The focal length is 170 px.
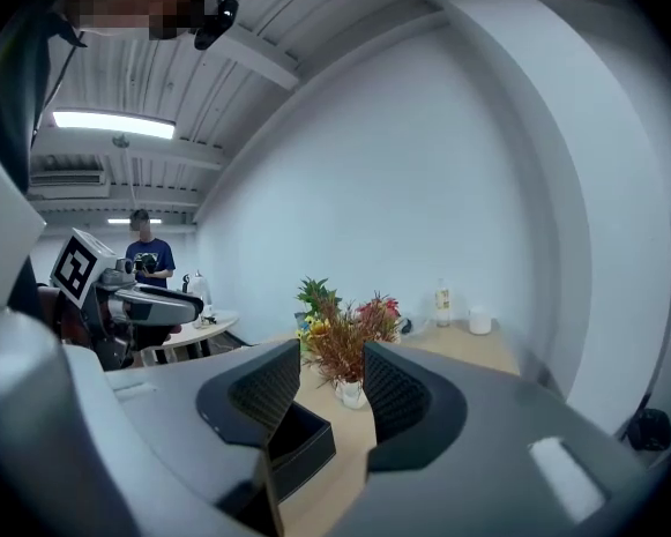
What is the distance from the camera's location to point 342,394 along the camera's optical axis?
0.374 m

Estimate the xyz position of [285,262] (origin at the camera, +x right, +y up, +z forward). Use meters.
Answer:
(-0.422, 0.047, 1.447)

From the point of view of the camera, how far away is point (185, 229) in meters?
3.494

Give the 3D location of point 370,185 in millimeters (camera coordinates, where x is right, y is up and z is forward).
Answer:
(202, 481, 935)

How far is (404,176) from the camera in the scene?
2.664ft

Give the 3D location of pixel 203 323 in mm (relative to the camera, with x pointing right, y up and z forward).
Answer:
(-949, -414, 1068)

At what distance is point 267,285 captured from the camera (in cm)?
166.2

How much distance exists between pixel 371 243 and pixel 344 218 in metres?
0.238

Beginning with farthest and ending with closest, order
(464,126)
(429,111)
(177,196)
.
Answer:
1. (177,196)
2. (429,111)
3. (464,126)

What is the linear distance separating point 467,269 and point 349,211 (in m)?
0.720

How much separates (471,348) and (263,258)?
66.70 inches

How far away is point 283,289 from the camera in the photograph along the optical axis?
150.4 cm

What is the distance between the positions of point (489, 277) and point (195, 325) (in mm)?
1731

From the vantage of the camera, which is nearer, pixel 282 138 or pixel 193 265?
pixel 282 138

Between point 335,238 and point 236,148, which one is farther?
point 236,148

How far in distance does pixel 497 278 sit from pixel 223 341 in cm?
328.9

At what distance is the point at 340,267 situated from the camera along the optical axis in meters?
1.121

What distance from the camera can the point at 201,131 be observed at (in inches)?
60.19

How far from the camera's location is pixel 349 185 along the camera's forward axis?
101.2 cm

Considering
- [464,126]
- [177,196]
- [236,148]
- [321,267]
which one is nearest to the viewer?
[464,126]

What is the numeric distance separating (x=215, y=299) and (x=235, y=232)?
5.196 feet

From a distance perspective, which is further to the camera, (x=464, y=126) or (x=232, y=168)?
(x=232, y=168)

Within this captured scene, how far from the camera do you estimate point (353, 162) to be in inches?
38.31
